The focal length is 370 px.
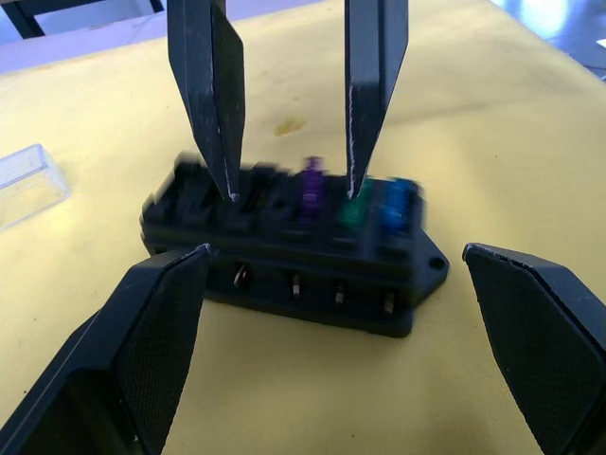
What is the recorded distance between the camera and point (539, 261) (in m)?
0.078

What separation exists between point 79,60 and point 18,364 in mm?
348

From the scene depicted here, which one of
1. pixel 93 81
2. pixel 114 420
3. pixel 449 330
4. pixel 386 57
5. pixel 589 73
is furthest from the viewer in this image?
pixel 93 81

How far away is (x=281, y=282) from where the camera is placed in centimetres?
12.6

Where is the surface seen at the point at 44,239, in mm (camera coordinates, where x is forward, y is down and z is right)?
(181, 6, -127)

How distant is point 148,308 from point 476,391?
8.6cm

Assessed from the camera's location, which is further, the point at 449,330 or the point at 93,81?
the point at 93,81

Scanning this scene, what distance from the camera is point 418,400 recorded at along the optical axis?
101 mm

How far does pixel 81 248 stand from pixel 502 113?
218 mm

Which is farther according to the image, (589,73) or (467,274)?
(589,73)

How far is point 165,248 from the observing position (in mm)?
130

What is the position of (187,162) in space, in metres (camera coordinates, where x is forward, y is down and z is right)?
(0.139, -0.024, -0.043)

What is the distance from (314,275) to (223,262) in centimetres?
3.3

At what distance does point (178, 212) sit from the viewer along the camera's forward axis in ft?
0.418

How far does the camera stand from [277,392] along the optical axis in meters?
0.110

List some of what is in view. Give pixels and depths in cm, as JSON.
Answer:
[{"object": "blue fuse", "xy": [396, 199], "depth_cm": 11.9}, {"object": "purple fuse", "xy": [311, 182], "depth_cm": 12.7}]

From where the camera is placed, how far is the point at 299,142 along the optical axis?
0.661 ft

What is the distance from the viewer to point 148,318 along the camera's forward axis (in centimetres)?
6.5
